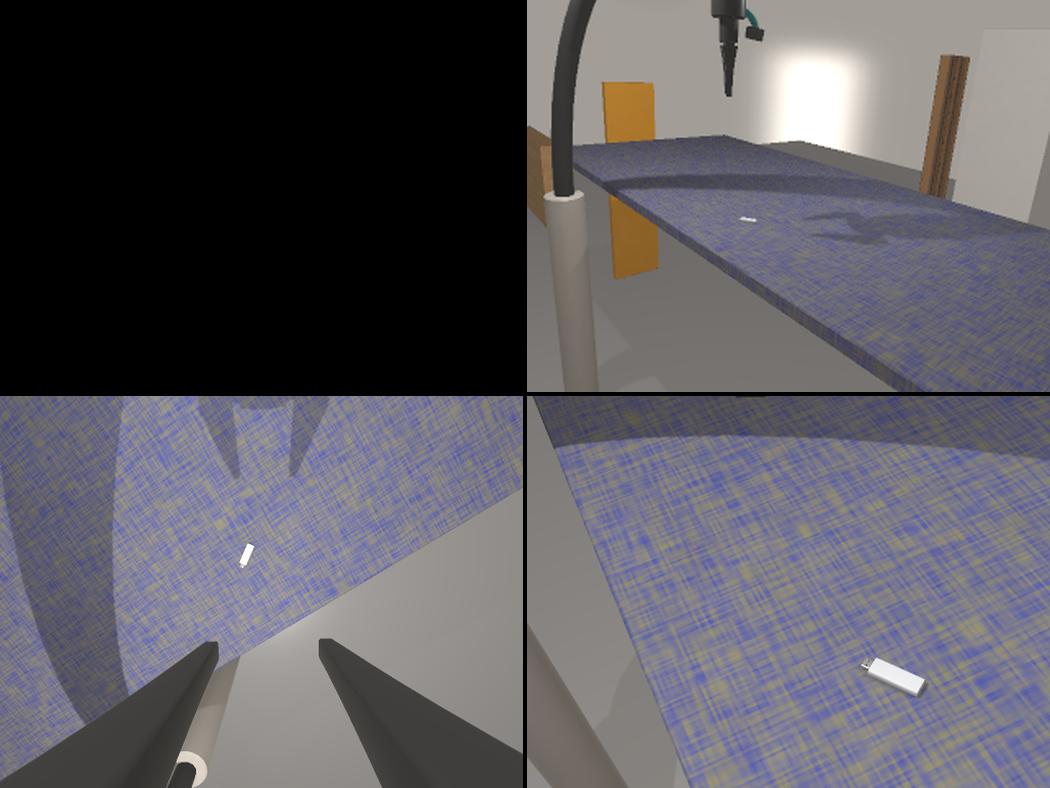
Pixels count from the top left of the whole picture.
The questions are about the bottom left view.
Prompt: What's the distance from my viewpoint to the surface at (24, 692)?
(1) 0.752 m
(2) 2.028 m
(3) 1.235 m
(4) 0.458 m
Response: 4

Prompt: What's the distance from my viewpoint to the plug located at (246, 555)?
(1) 1.569 m
(2) 0.624 m
(3) 0.394 m
(4) 0.990 m
Response: 3

Prompt: What's the distance from my viewpoint to the surface at (288, 683)?
(1) 1.396 m
(2) 0.917 m
(3) 0.602 m
Response: 1

Prompt: What's the distance from my viewpoint to the surface at (57, 734)?
(1) 0.471 m
(2) 0.709 m
Response: 1

Prompt: What's the distance from my viewpoint to the surface at (246, 605)?
(1) 0.415 m
(2) 0.296 m
(3) 0.582 m
(4) 0.817 m
Response: 1

Prompt: What's the distance from my viewpoint to the surface at (275, 577)?
(1) 0.405 m
(2) 0.241 m
Response: 1

Prompt: Between the surface at (481, 701) and the surface at (155, 414), which is nearer the lens?
(1) the surface at (481, 701)
(2) the surface at (155, 414)
Response: 2

